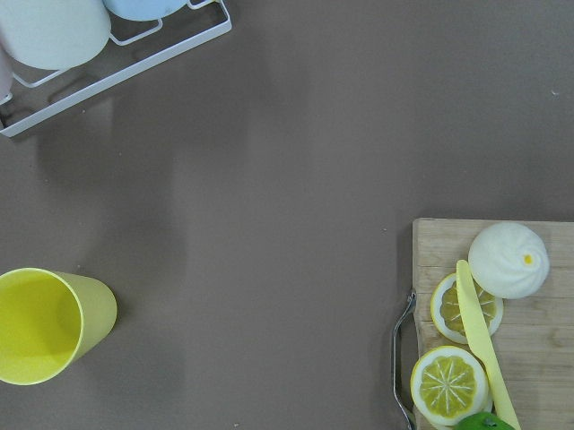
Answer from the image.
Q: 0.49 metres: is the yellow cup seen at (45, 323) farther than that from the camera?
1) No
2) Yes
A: 1) No
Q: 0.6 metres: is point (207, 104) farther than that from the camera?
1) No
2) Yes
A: 1) No
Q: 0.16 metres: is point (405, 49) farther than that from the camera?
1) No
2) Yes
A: 2) Yes
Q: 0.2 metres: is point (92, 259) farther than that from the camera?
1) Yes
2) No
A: 1) Yes
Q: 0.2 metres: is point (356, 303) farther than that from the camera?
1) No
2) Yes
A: 2) Yes
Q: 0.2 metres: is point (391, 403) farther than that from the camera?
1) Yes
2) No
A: 1) Yes
